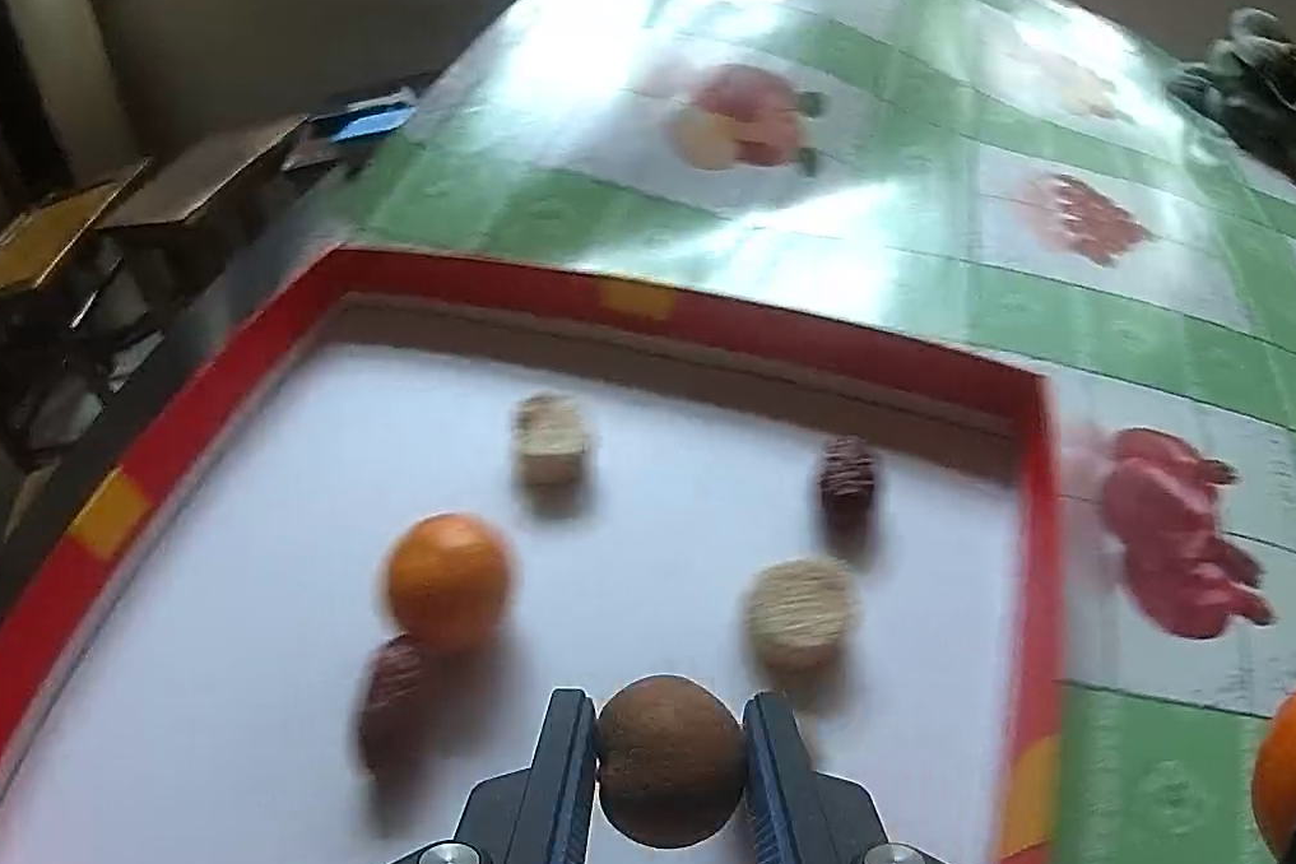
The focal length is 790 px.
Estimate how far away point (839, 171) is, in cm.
35.5
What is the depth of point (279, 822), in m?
0.166
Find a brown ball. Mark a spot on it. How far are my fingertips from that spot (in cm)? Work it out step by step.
Where the fingertips would meet: pixel (663, 737), depth ≈ 13.1 cm
Brown ball: pixel (670, 743), depth ≈ 11.1 cm
Ahead = object depth − fingertip depth = 11.1 − 13.1 = -2.0 cm
Right of the fingertips ≈ 0.1 cm
Down from the fingertips ≈ -0.4 cm
Total distance = √(ahead² + right² + down²) = √((-2.0)² + 0.1² + (-0.4)²) = 2.0 cm
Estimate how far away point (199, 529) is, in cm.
22.3
